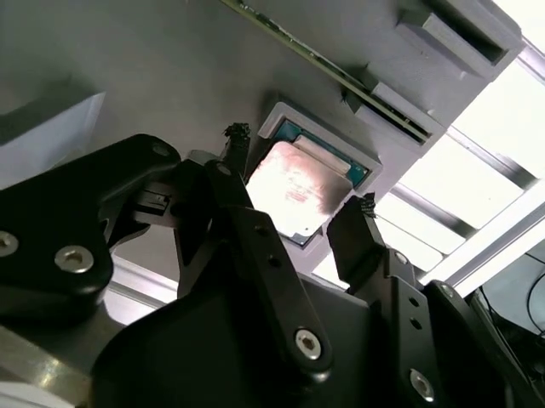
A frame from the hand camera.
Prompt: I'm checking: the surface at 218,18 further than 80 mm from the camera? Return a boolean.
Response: true

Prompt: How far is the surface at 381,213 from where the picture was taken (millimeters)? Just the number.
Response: 191

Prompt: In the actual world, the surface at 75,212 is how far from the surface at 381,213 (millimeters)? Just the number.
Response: 158

